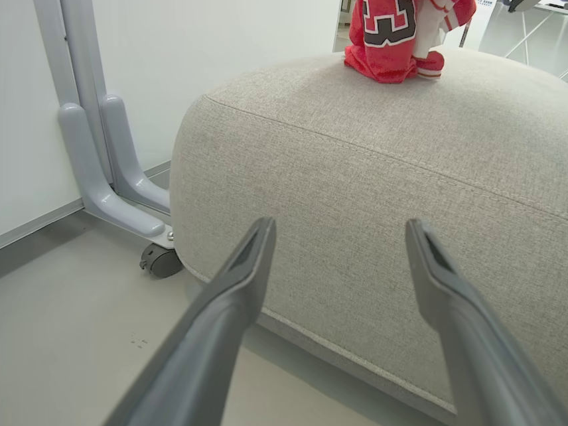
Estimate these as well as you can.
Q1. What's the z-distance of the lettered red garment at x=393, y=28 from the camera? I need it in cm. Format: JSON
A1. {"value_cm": 29.1}

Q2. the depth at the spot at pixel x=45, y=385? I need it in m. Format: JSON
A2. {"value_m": 0.411}

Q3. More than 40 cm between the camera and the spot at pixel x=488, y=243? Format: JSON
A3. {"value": false}

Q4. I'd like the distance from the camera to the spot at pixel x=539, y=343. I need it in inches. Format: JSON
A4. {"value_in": 8.7}

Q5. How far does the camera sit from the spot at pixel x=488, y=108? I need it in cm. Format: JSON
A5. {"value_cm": 30.0}

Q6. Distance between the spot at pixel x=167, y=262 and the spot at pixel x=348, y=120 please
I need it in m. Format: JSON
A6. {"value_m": 0.401}

